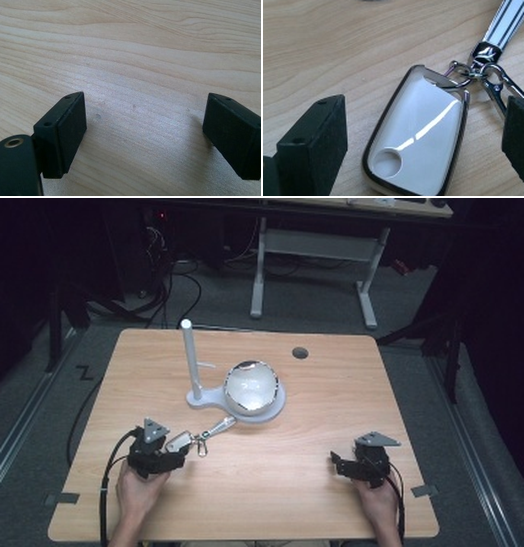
Query: Distance from camera to point (394, 1): does it exceed 8 cm? Write 1 for yes and 0 for no.
Result: 1
Query: What's the depth to the white key fob located at (415, 135)?
Result: About 12.6 cm
Query: Could you check if point (391, 137) is closer to the camera than 30 cm? Write 1 for yes and 0 for no.
Result: 1
Query: Could you tell me how far apart the white key fob located at (415, 135) and point (440, 25) really are?
Result: About 8.6 cm
